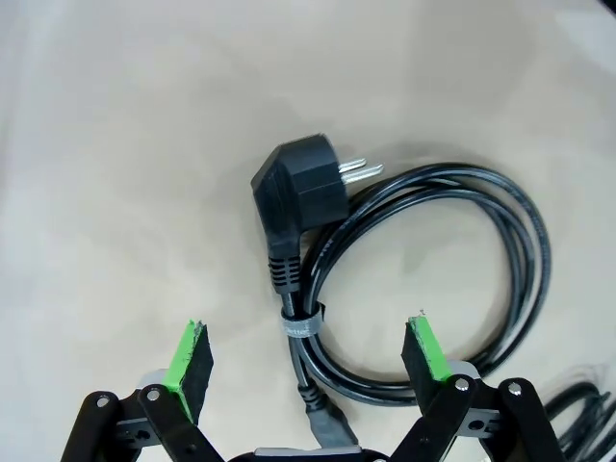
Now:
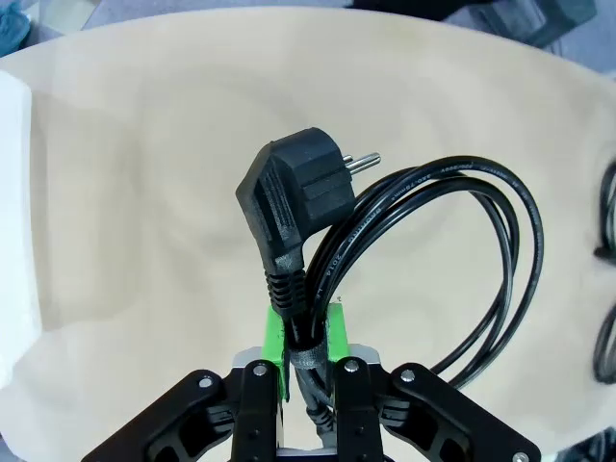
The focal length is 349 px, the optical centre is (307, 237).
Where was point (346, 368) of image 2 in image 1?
on the gripper
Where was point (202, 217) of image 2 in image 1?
[85, 168]
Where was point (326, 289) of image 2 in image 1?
moved
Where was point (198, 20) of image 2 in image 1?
out of view
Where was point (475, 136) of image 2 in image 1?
[577, 151]
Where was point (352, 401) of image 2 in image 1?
on the gripper
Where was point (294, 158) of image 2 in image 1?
moved
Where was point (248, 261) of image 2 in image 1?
[150, 262]
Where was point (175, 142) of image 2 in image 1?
[71, 29]
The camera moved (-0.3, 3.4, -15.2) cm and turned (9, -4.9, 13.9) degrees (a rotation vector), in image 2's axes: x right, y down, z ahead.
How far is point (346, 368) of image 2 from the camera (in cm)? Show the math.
Match in image 1: it moves with the camera, so can't triangulate
Estimated depth: about 10.6 cm
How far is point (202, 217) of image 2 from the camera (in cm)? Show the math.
Match in image 1: (85, 168)
Lens distortion: too large to triangulate
Estimated depth: about 30.8 cm
